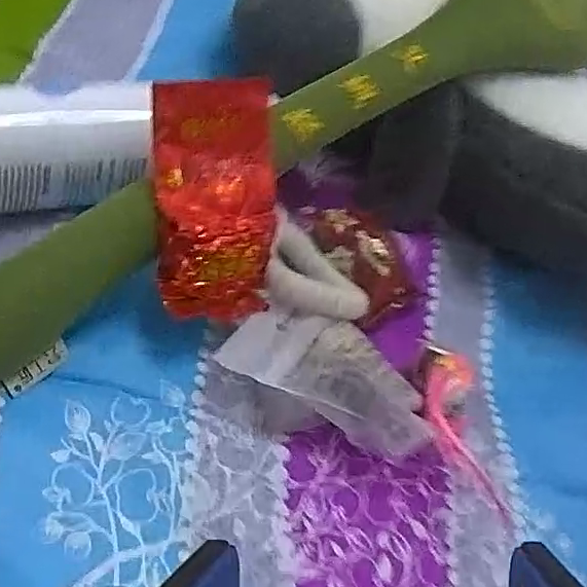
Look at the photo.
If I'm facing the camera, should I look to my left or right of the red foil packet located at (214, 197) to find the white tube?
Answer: Right.
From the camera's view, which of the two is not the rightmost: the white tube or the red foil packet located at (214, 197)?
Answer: The white tube.
